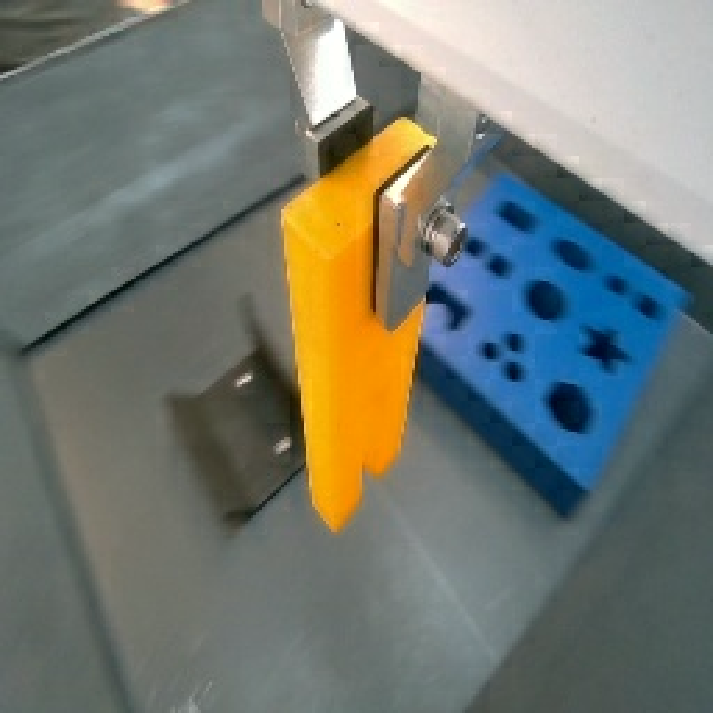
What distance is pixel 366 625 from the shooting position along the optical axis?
1.201ft

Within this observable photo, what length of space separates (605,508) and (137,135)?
60.7 centimetres

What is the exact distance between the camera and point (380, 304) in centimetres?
14.7

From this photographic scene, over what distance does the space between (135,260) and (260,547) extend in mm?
322

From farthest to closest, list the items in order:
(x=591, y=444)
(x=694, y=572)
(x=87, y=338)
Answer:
(x=87, y=338) > (x=591, y=444) > (x=694, y=572)

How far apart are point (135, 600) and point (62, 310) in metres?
0.284

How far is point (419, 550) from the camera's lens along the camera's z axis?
392 millimetres

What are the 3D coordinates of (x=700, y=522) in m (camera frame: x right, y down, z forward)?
(0.278, 0.098, 0.340)

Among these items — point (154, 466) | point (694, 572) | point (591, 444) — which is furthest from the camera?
point (154, 466)

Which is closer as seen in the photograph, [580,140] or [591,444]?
[580,140]

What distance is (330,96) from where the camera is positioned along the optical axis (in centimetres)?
12.5

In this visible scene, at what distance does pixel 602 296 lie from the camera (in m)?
0.453

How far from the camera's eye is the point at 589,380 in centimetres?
40.8

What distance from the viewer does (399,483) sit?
421mm

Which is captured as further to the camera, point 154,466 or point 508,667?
point 154,466

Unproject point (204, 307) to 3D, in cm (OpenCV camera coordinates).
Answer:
(-17.3, -4.4, 52.4)

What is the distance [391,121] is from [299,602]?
540 mm

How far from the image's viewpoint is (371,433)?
0.684 feet

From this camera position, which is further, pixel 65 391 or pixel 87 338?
pixel 87 338

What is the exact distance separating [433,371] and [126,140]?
426 millimetres

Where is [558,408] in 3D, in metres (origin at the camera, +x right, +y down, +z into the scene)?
(0.208, 0.038, 0.429)

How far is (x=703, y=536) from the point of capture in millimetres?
330

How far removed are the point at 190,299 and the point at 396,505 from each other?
1.018ft
